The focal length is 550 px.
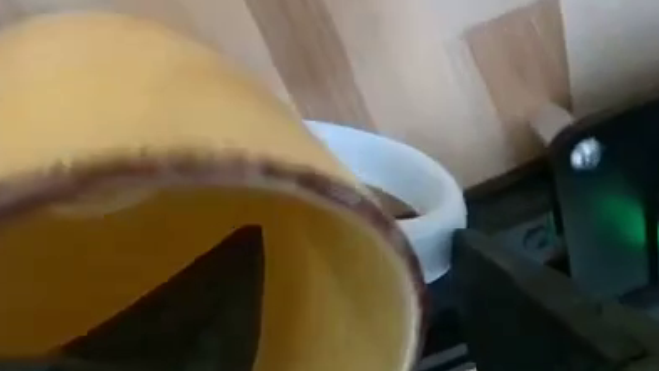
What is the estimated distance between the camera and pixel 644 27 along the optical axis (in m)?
0.170

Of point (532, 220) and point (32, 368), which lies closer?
point (32, 368)

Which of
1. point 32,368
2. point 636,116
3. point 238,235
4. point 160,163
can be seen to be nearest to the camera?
point 32,368

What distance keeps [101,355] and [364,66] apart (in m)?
0.122

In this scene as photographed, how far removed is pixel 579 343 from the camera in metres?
0.066

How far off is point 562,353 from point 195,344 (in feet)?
0.147

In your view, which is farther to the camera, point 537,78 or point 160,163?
point 537,78

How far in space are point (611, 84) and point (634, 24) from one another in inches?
0.78

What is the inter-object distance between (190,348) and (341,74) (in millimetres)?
114

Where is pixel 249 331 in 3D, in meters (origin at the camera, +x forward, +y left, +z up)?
(0.093, 0.014, -0.024)

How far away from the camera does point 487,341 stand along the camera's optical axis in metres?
0.090

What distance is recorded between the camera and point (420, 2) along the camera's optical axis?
0.159 meters

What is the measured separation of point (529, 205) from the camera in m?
0.182

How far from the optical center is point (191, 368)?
0.209 ft

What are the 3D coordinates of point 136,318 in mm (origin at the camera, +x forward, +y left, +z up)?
(68, 24, -17)

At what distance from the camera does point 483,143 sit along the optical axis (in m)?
0.182

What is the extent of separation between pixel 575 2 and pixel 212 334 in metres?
0.151

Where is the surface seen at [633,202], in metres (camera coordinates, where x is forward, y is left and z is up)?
(0.179, -0.098, -0.005)

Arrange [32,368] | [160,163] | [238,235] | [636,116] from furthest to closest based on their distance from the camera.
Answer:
[636,116] → [238,235] → [160,163] → [32,368]

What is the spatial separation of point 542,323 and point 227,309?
0.043 m

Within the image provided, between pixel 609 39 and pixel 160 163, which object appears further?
pixel 609 39

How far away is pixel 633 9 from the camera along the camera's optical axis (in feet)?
0.551

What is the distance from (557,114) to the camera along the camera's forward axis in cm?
17.6
